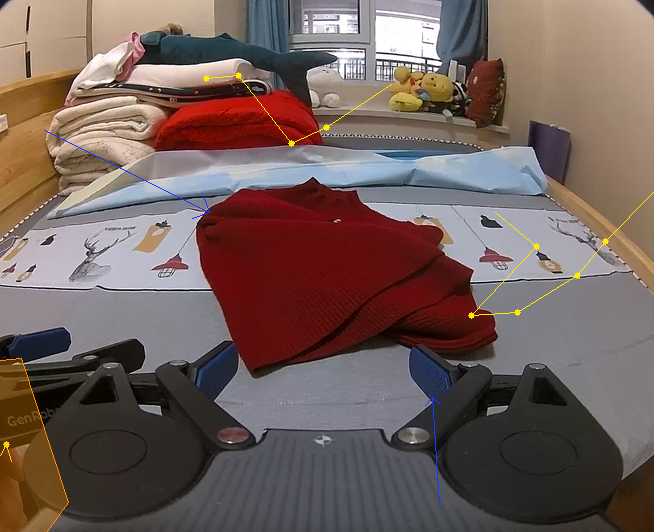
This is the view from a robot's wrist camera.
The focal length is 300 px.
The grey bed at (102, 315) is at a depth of 16 in.
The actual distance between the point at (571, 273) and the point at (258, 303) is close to 24 in.
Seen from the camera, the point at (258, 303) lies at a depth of 16 in.
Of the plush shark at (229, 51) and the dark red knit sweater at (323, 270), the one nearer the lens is the dark red knit sweater.
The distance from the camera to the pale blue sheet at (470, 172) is 34 in.
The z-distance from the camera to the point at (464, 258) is 21 in.
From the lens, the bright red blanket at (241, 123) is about 34 in away.
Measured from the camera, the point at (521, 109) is 45 in away.
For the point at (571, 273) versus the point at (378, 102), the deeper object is the point at (378, 102).
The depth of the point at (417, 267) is 16 in.
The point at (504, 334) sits 15 in from the camera.
